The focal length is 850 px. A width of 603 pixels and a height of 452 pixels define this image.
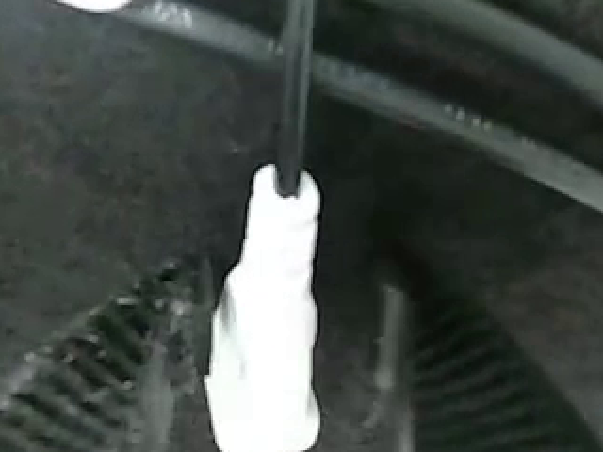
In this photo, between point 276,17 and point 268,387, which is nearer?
point 276,17

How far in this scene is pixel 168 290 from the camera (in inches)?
4.54

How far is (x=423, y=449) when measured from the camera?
0.303 feet

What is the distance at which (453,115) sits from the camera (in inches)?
4.16

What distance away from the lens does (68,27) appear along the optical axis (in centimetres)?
10.1

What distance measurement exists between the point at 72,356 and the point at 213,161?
0.03 m

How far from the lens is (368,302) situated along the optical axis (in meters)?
0.13

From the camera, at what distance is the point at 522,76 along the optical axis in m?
0.10

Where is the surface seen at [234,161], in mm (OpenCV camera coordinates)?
(-9, -9, 113)

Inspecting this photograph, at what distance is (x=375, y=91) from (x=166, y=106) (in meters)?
0.03

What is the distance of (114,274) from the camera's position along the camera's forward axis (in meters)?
0.13

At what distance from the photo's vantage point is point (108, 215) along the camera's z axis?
0.394 ft

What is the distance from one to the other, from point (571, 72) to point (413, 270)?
34 millimetres

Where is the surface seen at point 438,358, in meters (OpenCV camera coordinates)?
(0.017, 0.016, 0.104)

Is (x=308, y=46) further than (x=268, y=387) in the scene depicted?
No

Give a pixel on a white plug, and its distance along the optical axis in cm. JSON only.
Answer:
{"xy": [266, 330], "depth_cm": 11.5}

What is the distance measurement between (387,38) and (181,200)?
3.7 centimetres
